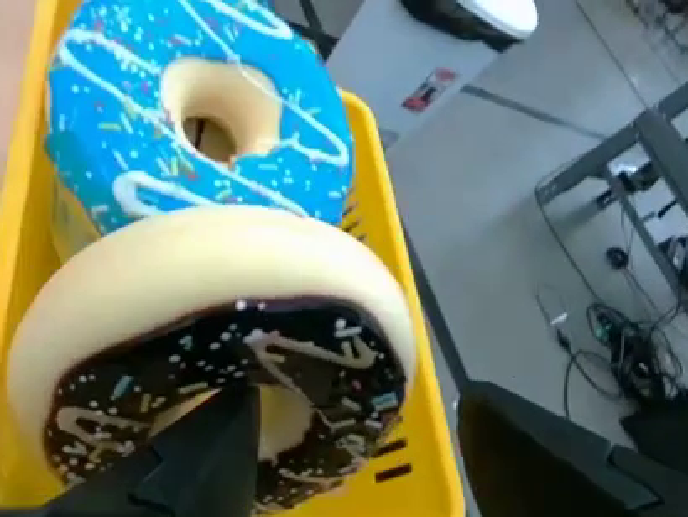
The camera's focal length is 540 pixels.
TCP approach distance the blue-frosted donut at (136, 173): 2.0 centimeters.
wrist frame vert delta from the gripper's centerline to the blue-frosted donut at (136, 173): 4.2 centimeters up.
distance from camera to the yellow basket at (396, 506): 14.6 centimeters.
